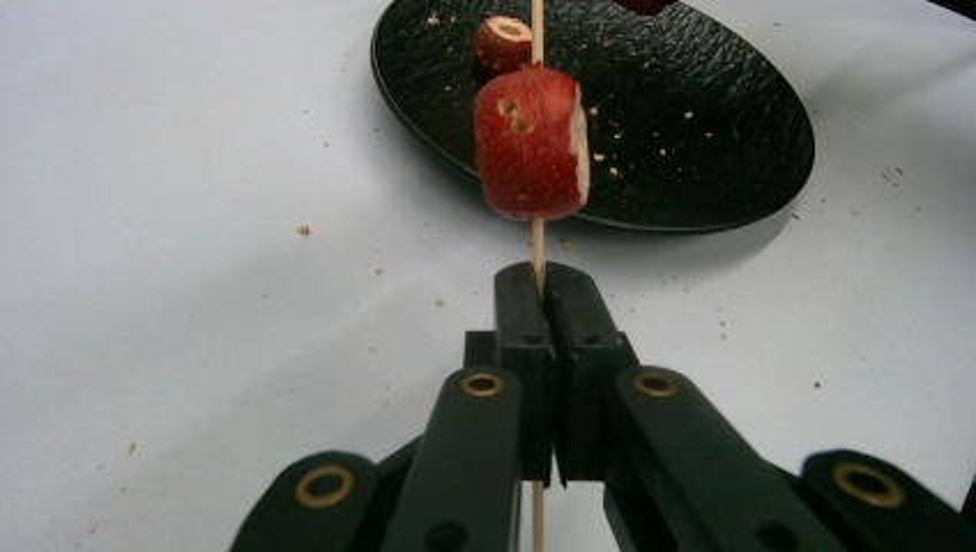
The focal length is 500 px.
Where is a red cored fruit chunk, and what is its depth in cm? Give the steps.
Position in the image: (530, 118)
Opposite edges: (526, 70), (537, 217)
Apparent size = sqrt((537 - 526)^2 + (217 - 70)^2) = 147 px
True size: about 2.5 cm
Depth = focal length * true size / apparent size = 500 * 2.5 / 147 = 8.5 cm
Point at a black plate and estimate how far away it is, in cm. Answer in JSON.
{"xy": [696, 113], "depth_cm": 24.6}
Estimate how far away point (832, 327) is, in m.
0.190
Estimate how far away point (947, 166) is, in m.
0.274
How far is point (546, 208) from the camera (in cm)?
8.9
